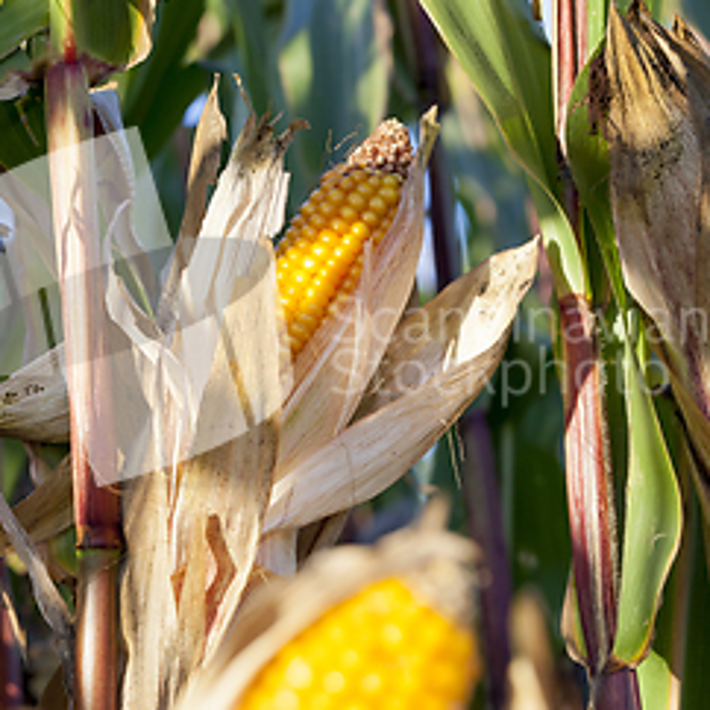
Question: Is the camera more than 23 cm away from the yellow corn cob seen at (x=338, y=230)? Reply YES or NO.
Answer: YES.

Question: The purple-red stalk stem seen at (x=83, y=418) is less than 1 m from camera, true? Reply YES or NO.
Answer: YES.

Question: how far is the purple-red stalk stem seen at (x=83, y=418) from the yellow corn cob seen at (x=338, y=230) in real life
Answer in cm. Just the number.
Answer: 14.3

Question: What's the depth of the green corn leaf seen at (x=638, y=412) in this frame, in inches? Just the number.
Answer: 21.3

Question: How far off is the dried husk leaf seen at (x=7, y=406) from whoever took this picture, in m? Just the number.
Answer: 0.531

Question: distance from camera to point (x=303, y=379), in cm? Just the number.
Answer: 52.6

